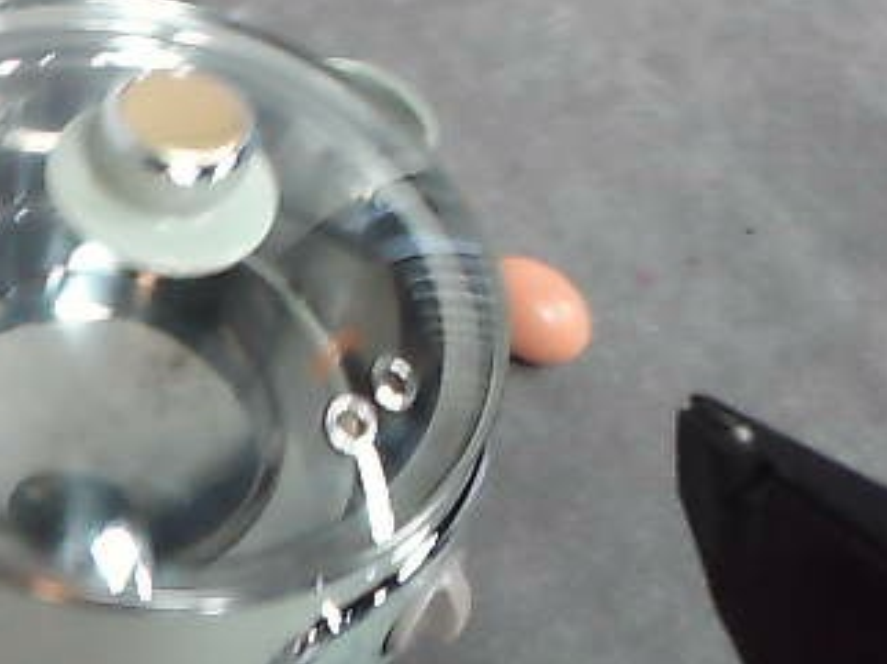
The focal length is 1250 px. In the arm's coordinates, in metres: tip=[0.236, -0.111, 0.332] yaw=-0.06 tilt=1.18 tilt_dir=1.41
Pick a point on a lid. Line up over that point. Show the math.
Lid: at (205, 376)
Going straight down, the gripper lands: below the picture
Gap right in the picture: about 0.045 m
Gap up in the picture: about 0.241 m
Picture right, in the arm's axes = (cos(yaw), sin(yaw)) = (cos(-0.06), sin(-0.06)) = (0.998, -0.060)
Picture up, in the arm's axes = (-sin(yaw), cos(yaw)) = (0.060, 0.998)
Move = gap right * picture right + gap up * picture up = 0.045 * (0.998, -0.060) + 0.241 * (0.060, 0.998) = (0.059, 0.238) m
Target = tip + move = (0.236, -0.111) + (0.059, 0.238) = (0.295, 0.127) m
Length of the move = sqrt(0.059^2 + 0.238^2) = 0.245 m
Lined up before the move (within 0.02 m)? 0.245 >= 0.02, so no
